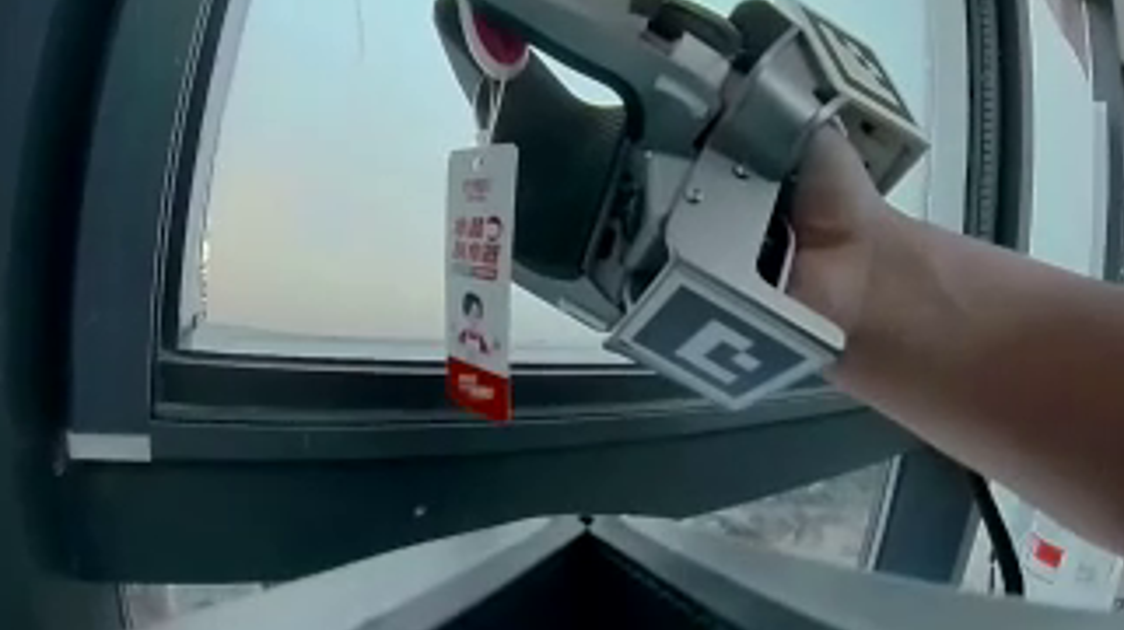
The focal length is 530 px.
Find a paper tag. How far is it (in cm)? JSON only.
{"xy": [477, 281], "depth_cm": 18.3}
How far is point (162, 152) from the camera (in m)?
0.159
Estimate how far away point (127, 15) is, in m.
0.145
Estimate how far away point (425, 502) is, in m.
0.235
